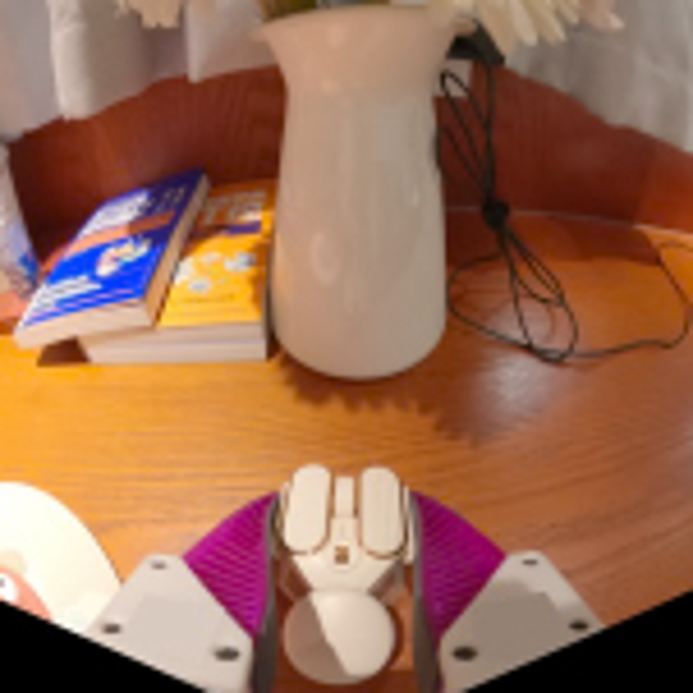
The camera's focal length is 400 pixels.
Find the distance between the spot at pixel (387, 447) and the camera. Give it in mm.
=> 236
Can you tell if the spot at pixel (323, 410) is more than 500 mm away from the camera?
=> No
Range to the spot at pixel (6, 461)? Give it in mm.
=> 213
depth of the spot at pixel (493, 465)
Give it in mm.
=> 224
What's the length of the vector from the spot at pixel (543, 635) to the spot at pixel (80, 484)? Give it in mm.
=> 266
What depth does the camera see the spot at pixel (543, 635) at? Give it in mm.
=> 62
